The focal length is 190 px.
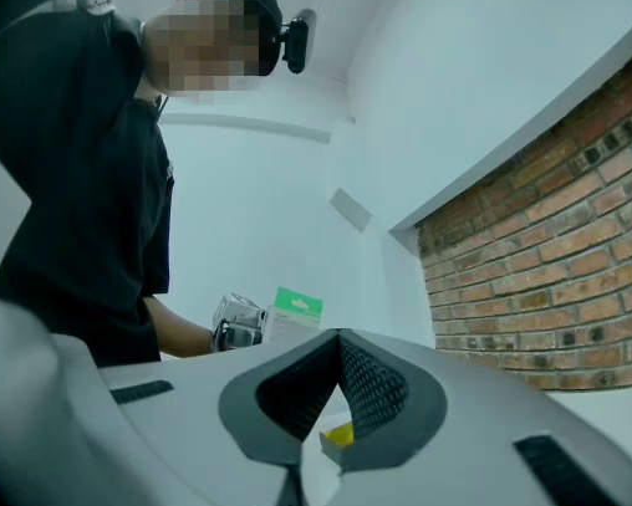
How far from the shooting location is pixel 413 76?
57.9 cm

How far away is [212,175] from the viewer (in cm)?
88.9

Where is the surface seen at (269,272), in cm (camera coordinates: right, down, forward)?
(-20.0, 8.5, 80.7)

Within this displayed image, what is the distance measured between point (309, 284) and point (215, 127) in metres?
1.115

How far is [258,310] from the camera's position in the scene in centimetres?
33.2

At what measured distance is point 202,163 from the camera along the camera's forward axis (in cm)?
89.7

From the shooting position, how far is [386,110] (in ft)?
2.646

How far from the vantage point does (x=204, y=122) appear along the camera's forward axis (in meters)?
0.991

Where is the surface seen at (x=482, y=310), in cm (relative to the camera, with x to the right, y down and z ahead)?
(54.6, 20.5, 47.5)

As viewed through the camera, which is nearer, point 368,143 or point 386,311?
point 386,311

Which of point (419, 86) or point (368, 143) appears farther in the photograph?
point (368, 143)

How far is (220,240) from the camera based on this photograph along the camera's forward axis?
802 millimetres

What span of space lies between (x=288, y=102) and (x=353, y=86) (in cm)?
63.8

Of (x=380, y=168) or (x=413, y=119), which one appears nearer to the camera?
(x=413, y=119)

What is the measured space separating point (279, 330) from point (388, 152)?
2.995 ft

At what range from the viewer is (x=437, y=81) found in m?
0.460

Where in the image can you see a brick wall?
(569, 250)

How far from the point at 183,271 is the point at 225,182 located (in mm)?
477
